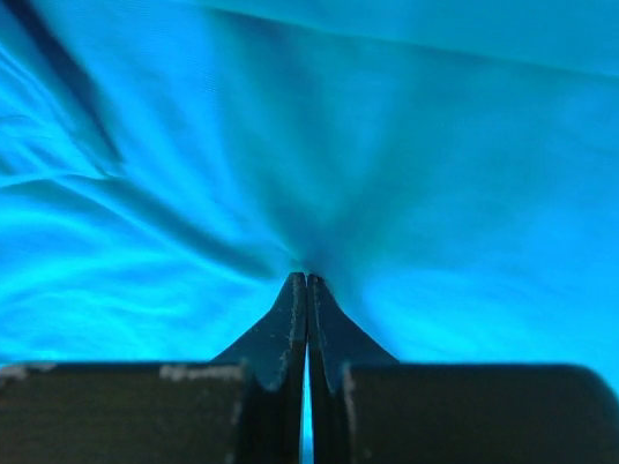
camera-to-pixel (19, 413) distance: 3.2cm.
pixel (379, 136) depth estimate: 12.1cm.
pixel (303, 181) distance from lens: 13.7cm.
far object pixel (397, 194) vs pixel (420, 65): Pixel (397, 194).
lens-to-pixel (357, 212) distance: 13.9cm.
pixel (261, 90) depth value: 12.1cm.
